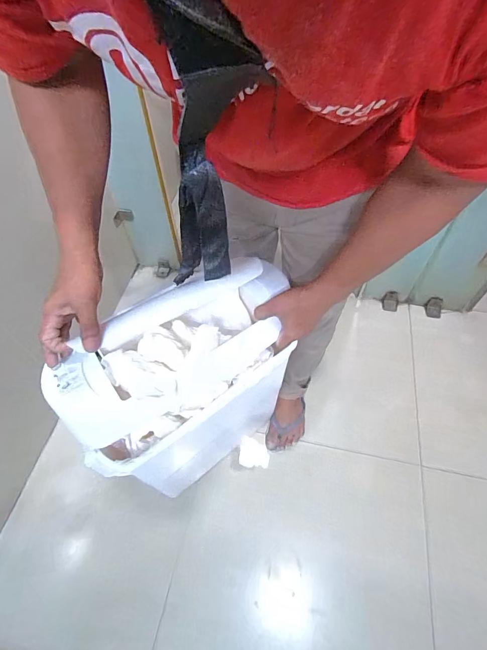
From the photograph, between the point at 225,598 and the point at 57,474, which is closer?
the point at 225,598

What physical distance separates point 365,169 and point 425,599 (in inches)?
36.01

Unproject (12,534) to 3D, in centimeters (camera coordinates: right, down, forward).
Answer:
(-56.9, 51.6, 85.2)

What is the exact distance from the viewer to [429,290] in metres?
1.19

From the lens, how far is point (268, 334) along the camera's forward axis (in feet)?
2.00

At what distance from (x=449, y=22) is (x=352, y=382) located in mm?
1054

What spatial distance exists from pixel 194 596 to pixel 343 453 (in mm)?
513

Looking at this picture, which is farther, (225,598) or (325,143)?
(225,598)

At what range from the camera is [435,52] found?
186 millimetres

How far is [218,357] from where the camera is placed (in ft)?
1.97

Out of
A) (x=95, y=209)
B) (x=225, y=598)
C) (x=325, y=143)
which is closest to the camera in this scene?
(x=325, y=143)

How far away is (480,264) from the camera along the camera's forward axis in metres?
1.07

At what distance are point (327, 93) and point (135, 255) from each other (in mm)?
1242

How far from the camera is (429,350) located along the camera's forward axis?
3.950 feet

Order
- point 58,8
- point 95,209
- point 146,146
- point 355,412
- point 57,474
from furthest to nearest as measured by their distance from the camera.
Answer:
point 146,146, point 355,412, point 57,474, point 95,209, point 58,8

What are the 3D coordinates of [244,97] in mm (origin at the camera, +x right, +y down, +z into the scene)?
(1, -191, 289)

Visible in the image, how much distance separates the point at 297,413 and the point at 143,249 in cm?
86.6

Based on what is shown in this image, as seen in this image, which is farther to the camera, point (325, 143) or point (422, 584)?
point (422, 584)

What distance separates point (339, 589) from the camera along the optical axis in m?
0.80

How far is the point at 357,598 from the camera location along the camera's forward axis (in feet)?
2.61

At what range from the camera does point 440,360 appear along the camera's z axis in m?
1.20

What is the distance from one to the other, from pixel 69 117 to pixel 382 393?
1.06m

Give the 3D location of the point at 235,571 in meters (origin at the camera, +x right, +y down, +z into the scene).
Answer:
(-0.018, 0.585, 0.820)
